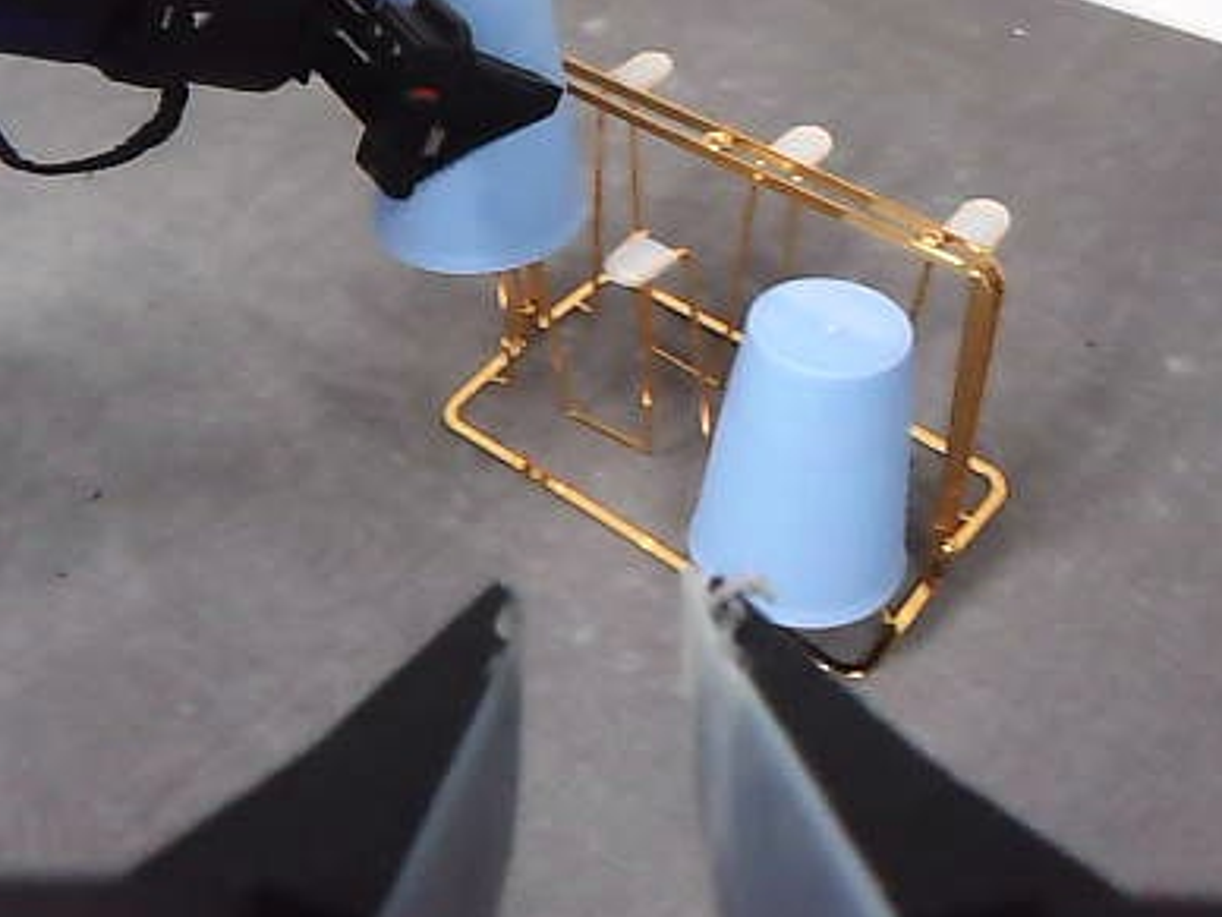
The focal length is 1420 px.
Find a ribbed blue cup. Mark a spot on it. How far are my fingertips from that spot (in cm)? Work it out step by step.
Where the fingertips would meet: at (638, 682), depth ≈ 12.3 cm
Ribbed blue cup: at (801, 512), depth ≈ 48.1 cm
Ahead = object depth − fingertip depth = 48.1 − 12.3 = 35.8 cm
Right of the fingertips ≈ 5.8 cm
Down from the fingertips ≈ 2.8 cm
Straight-line distance = √(ahead² + right² + down²) = √(35.8² + 5.8² + 2.8²) = 36.4 cm
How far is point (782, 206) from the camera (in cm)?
74.1
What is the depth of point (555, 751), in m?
0.527
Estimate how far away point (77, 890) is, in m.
0.058
